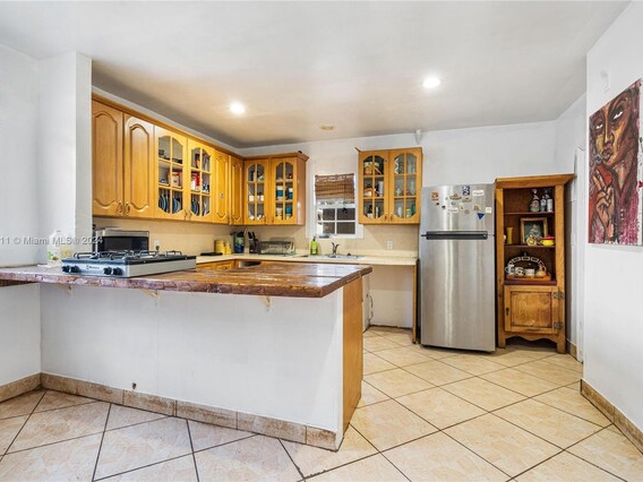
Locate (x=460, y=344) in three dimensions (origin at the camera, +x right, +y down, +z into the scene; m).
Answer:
(1.44, 1.08, 3.50)

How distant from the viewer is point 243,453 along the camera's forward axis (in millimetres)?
1779

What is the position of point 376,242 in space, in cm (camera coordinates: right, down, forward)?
(74, 2, 453)

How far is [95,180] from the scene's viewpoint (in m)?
2.69

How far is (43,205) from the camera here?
2549mm

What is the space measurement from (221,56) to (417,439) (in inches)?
114

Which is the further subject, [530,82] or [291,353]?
[530,82]

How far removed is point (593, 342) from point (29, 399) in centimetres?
398

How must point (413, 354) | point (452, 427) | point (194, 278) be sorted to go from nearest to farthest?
point (194, 278) < point (452, 427) < point (413, 354)

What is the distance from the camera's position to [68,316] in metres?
2.48

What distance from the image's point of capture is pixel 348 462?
171cm

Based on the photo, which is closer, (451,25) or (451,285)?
(451,25)

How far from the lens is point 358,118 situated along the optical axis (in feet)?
12.4

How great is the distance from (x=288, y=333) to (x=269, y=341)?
129mm

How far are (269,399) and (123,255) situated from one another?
1.23 meters

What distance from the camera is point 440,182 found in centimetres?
427

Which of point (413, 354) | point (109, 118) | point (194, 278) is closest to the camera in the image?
point (194, 278)

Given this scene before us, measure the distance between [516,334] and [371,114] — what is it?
2832 millimetres

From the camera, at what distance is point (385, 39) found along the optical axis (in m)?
2.28

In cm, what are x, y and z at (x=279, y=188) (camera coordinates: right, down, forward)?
(-59, -73, 463)

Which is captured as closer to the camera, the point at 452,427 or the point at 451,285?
the point at 452,427

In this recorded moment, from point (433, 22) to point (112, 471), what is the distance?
3066 millimetres

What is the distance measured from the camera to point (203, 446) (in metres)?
1.84
